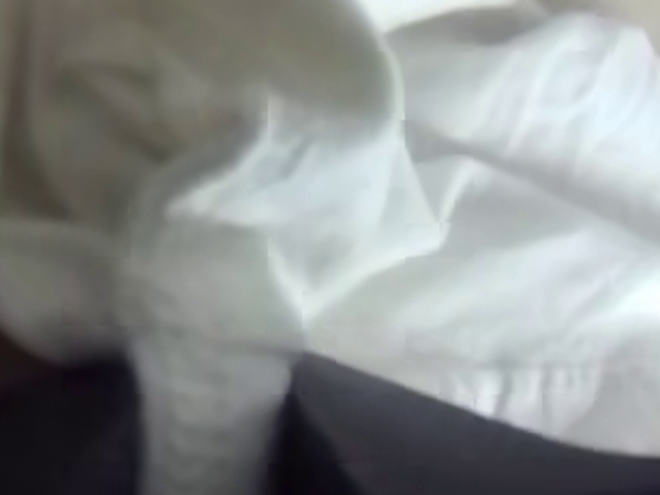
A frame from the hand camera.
camera-to-spot at (x=556, y=63) distance (centimetres) = 20.4
estimated 3D distance, the spot at (x=148, y=129) to the spot at (x=440, y=283) (centimetres) = 8.5
spatial distance the spot at (x=519, y=181) to the spot at (x=556, y=63) (centimetres) = 3.8
the spot at (x=440, y=283) z-depth (centimetres) = 16.7
depth of the spot at (x=551, y=309) (centimetres) = 20.0
viewer distance to the spot at (x=140, y=138) (centimetres) = 10.4
larger camera distance the spot at (x=519, y=181) or the spot at (x=148, y=129) = spot at (x=519, y=181)
the spot at (x=433, y=174) range from camera (centimetres) = 17.0
